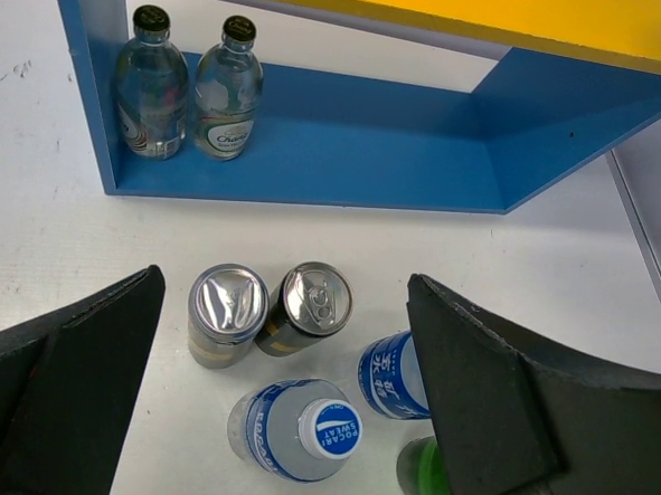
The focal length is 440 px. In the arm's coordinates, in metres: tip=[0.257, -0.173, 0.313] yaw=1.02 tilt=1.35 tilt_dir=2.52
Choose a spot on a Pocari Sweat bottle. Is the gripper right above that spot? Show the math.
Pocari Sweat bottle: at (296, 428)
Going straight down, the gripper lands at: (194, 382)
Error right in the image: about 0.045 m
Error up in the image: about -0.042 m
Image right, in the arm's axes = (cos(yaw), sin(yaw)) = (cos(1.02), sin(1.02)) = (0.523, 0.852)
Image up, in the arm's axes = (-sin(yaw), cos(yaw)) = (-0.852, 0.523)
Move = error right * image right + error up * image up = 0.045 * (0.523, 0.852) + (-0.042) * (-0.852, 0.523) = (0.059, 0.016) m
Target = tip + move = (0.257, -0.173) + (0.059, 0.016) = (0.316, -0.157) m
Distance to move = sqrt(0.059^2 + 0.016^2) = 0.061 m
Lined up (within 0.02 m)? 0.061 >= 0.02, so no
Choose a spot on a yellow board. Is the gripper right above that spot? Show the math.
Yellow board: at (592, 9)
Going straight down, the gripper lands at: (194, 382)
Error right in the image: about 0.249 m
Error up in the image: about 0.261 m
Image right, in the arm's axes = (cos(yaw), sin(yaw)) = (cos(1.02), sin(1.02)) = (0.523, 0.852)
Image up, in the arm's axes = (-sin(yaw), cos(yaw)) = (-0.852, 0.523)
Move = error right * image right + error up * image up = 0.249 * (0.523, 0.852) + 0.261 * (-0.852, 0.523) = (-0.092, 0.349) m
Target = tip + move = (0.257, -0.173) + (-0.092, 0.349) = (0.165, 0.176) m
Distance to move = sqrt((-0.092)^2 + 0.349^2) = 0.361 m
Lined up (within 0.02 m)? 0.361 >= 0.02, so no
